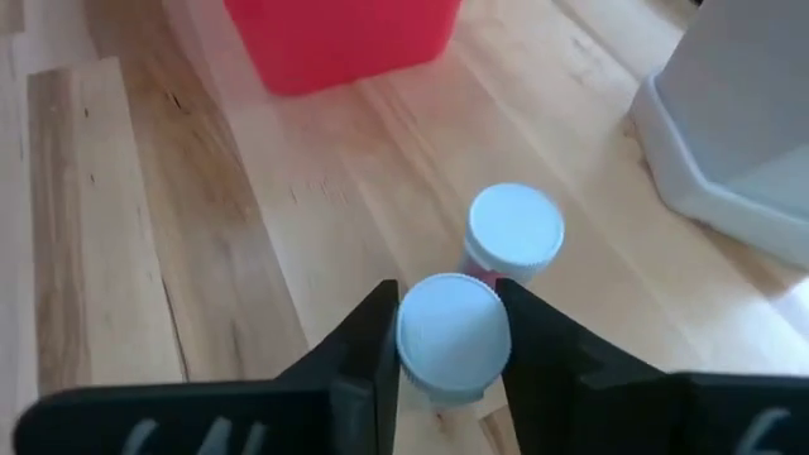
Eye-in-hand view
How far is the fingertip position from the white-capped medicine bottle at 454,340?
The white-capped medicine bottle at 454,340 is 2.1 centimeters away.
